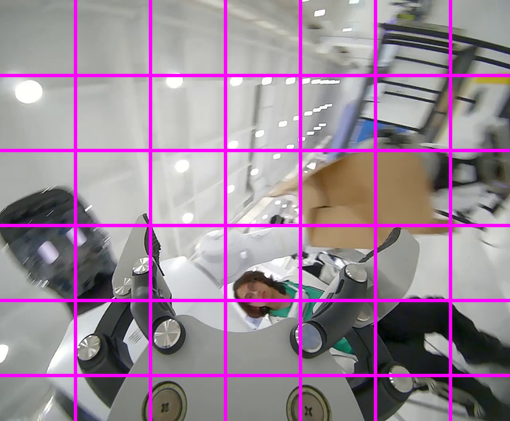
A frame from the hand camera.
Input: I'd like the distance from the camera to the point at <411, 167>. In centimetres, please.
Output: 15.5 cm
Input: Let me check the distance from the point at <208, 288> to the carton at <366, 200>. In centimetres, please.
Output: 29.3 cm
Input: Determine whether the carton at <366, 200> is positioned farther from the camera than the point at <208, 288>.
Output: no
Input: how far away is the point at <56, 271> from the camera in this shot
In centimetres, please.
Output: 32.7 cm
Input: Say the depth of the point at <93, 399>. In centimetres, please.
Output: 21.5 cm
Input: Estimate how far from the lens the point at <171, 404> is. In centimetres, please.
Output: 4.6 cm
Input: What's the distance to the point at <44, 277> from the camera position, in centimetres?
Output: 32.0 cm
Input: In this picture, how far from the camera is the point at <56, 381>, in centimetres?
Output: 23.0 cm
